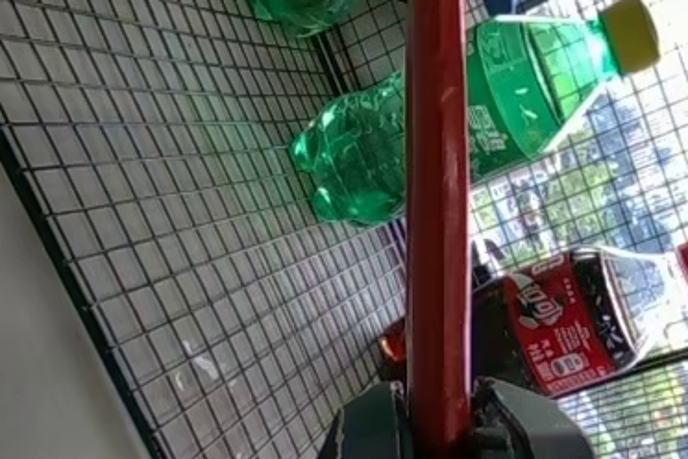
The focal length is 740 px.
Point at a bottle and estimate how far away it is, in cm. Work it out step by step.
Location: (565, 321)
Endpoints: (573, 250), (618, 370)
Apparent span = sqrt((618 - 573)^2 + (370 - 250)^2) = 128 px
Physical span: about 5.6 cm
Distance from the camera = focal length * physical span / apparent span = 740 * 5.6 / 128 = 32.4 cm
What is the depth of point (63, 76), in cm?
19.8
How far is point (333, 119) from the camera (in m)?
0.312
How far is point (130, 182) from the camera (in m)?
0.210
